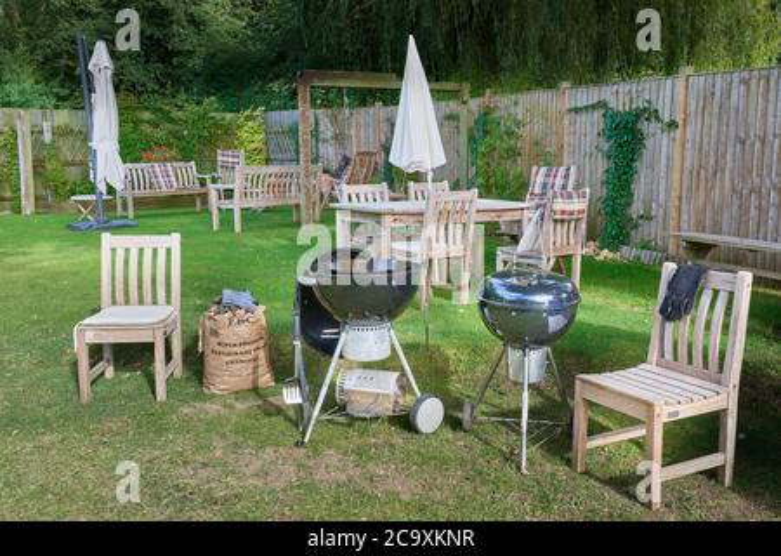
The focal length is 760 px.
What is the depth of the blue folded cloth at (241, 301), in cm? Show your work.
Endpoints: (220, 297), (258, 303)
True span ≈ 24.1 cm
Apparent span = √((258 - 220)² + (303 - 297)²) = 38 px
Depth = focal length × true span / apparent span = 760 × 24.1 / 38 = 482.0 cm
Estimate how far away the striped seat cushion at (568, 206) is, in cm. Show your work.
Endpoints: (551, 203), (588, 203)
True span ≈ 32.0 cm
Apparent span = 588 - 551 = 37 px
Depth = focal length × true span / apparent span = 760 × 32.0 / 37 = 657.3 cm
